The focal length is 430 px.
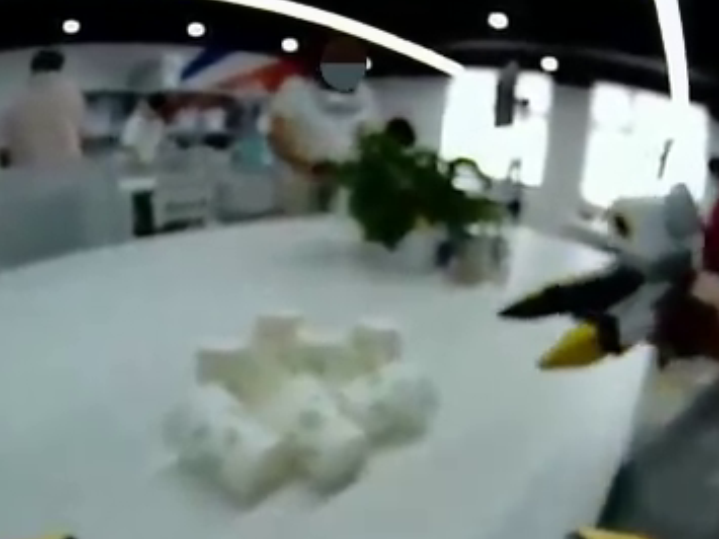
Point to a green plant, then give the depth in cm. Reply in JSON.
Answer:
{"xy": [400, 189], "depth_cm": 85.0}

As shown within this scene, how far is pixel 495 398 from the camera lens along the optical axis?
485 millimetres

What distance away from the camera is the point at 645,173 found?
4.31 metres

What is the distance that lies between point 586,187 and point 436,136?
2.19 meters

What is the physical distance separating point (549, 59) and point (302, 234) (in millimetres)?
5213

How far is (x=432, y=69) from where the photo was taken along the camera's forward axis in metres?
5.83

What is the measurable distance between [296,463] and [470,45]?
18.781 feet

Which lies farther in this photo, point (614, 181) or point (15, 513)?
point (614, 181)

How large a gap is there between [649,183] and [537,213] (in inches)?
61.78

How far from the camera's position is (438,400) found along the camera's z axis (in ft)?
1.54

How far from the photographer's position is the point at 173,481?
297 millimetres

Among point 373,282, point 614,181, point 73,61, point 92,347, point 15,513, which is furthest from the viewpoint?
point 614,181

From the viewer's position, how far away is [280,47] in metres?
5.58

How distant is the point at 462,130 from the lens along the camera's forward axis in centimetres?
569.4

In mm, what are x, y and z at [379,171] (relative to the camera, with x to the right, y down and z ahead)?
(44, -205, 885)

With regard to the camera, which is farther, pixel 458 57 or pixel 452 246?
pixel 458 57

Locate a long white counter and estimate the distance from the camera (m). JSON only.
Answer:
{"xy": [126, 365], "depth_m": 0.463}

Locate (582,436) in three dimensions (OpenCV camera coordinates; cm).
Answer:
(26.1, 17.5, 42.0)

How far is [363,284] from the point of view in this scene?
851 mm
